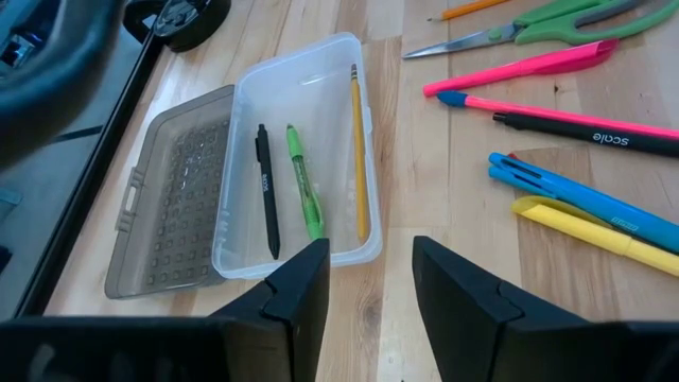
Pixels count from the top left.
Depth-wise, along the approach, the black pen at (266, 191) lies in front of the fingers by 19.0 cm.
Depth-wise, along the approach, the green pen at (306, 184) lies in front of the fingers by 18.5 cm.
The lateral shift required before the jaws line up with the black pen at (266, 191) is 7.7 cm left.
To center on the green pen at (306, 184), the arm must translate left.
